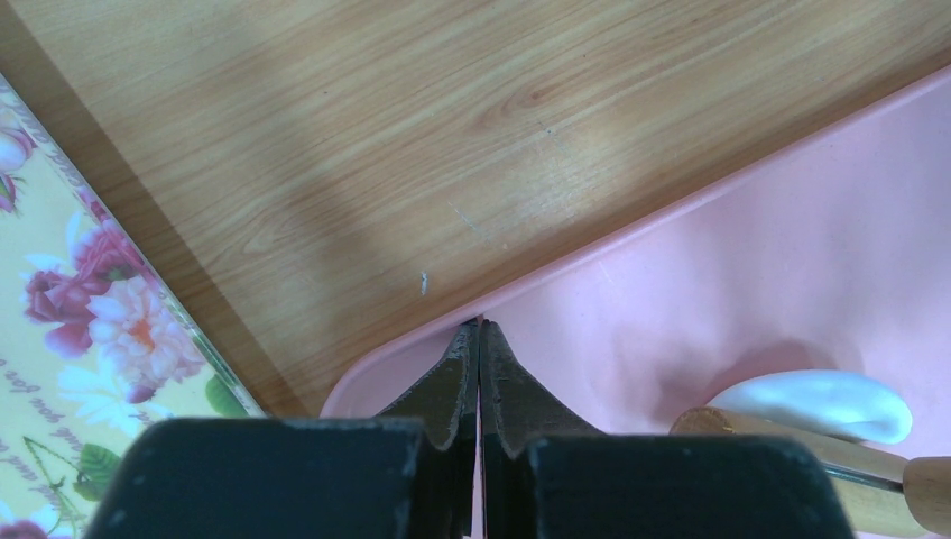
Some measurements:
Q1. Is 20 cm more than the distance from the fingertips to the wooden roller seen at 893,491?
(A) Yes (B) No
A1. (A) Yes

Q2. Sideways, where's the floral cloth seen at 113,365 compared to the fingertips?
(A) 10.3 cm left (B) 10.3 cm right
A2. (A) 10.3 cm left

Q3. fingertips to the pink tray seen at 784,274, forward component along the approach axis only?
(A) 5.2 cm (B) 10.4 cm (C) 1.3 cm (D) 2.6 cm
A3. (D) 2.6 cm

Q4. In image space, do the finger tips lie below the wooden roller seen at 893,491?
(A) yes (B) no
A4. (B) no

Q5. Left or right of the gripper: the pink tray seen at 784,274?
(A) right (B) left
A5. (A) right

